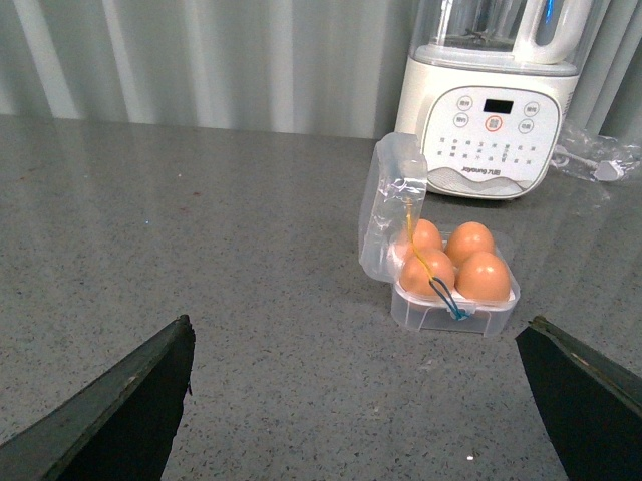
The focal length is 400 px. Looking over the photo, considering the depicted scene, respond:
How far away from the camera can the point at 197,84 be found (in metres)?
0.740

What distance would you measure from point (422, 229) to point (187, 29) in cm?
59.7

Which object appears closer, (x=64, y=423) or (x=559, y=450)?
(x=64, y=423)

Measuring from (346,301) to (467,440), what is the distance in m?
0.147

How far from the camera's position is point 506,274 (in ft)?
1.017

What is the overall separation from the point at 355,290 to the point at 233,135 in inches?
19.42

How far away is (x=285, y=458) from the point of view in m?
0.232

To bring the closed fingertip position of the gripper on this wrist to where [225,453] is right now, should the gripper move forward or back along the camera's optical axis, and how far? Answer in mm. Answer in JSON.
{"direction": "forward", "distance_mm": 131}

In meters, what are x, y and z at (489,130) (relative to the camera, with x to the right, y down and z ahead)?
(0.198, -0.136, 0.469)

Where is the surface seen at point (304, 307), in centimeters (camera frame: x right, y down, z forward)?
(-1.4, 5.2, 34.4)

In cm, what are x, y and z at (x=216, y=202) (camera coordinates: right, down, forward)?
(-13.2, -5.5, 50.5)

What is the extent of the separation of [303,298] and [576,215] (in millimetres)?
405

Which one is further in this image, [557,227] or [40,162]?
[40,162]

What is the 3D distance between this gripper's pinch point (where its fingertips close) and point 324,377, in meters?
0.194

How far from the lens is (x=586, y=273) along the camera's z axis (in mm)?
414

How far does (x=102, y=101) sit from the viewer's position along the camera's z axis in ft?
2.519

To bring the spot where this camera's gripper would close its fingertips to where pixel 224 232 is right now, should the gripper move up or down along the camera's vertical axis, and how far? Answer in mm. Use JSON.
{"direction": "up", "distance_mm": 36}

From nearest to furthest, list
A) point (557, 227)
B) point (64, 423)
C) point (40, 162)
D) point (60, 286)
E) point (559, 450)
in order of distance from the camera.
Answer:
point (64, 423) < point (559, 450) < point (60, 286) < point (557, 227) < point (40, 162)

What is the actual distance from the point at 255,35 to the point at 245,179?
29.7 cm

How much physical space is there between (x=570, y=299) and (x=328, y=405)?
10.34 inches

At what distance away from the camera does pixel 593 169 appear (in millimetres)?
655

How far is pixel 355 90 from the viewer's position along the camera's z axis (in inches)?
28.60

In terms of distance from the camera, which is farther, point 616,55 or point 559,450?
point 616,55

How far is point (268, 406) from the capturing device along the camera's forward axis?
10.27 inches

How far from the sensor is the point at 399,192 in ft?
0.864

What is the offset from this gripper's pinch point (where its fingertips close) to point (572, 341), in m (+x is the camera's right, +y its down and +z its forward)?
(0.047, 0.000, -0.014)

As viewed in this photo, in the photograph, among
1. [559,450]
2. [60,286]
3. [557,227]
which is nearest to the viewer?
[559,450]
